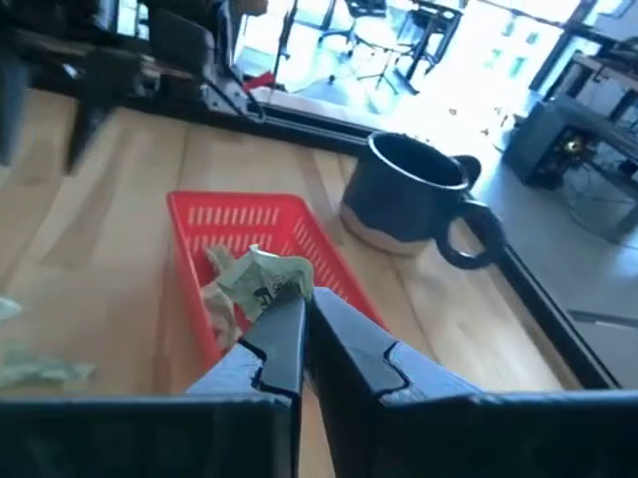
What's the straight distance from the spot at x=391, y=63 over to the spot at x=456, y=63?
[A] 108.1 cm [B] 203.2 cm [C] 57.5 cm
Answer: C
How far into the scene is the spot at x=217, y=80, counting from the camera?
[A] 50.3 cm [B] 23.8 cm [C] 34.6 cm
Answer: A
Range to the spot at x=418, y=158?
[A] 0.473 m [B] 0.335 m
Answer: A
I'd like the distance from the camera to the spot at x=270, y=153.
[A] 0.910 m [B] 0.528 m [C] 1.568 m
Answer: B
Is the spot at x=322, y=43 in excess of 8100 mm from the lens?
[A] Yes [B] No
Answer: B
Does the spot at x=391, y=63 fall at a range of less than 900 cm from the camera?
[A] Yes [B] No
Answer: A
